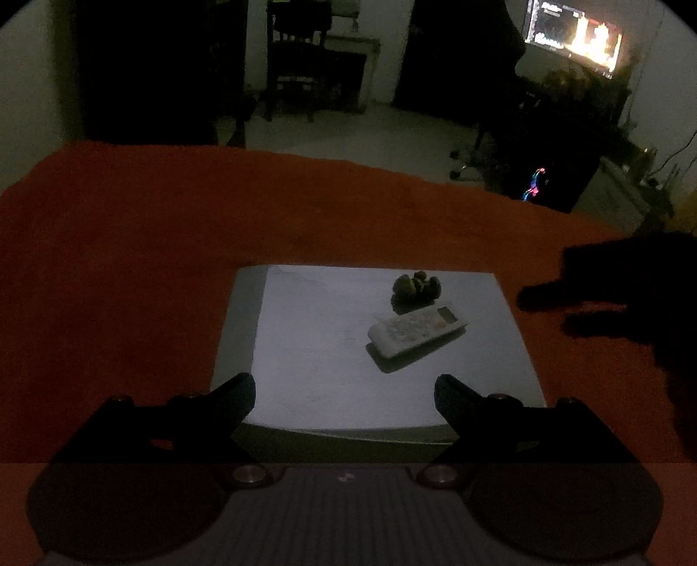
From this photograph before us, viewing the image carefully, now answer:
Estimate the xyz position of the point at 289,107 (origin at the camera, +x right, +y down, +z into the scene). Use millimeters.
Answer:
(-445, -1626, 2323)

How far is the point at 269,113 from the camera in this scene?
7.018ft

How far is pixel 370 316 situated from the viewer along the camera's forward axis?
41.4cm

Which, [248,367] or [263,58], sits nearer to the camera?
[248,367]

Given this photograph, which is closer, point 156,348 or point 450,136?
point 156,348

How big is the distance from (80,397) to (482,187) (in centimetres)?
193.1

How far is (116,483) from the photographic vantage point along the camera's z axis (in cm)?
4.7

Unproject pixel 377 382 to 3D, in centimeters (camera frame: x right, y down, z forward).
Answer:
(3.9, 8.5, 35.8)

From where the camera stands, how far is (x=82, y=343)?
1.075ft

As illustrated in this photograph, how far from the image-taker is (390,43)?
2.275m

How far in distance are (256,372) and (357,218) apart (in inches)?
12.88

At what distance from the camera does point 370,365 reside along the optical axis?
0.370 meters

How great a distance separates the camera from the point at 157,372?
1.079 feet

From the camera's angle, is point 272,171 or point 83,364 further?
point 272,171

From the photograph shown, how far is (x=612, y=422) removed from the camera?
352 millimetres

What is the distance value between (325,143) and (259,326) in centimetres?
183.2

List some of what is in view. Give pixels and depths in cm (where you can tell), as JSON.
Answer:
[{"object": "dark chair", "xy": [301, 65], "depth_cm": 210.7}, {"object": "white remote control", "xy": [417, 333], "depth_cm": 38.2}, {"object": "lit screen", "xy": [574, 39]}, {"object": "pale grey board", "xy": [314, 340], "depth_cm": 38.3}, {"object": "orange cloth", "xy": [130, 261], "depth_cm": 42.7}]

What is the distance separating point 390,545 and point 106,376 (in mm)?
396
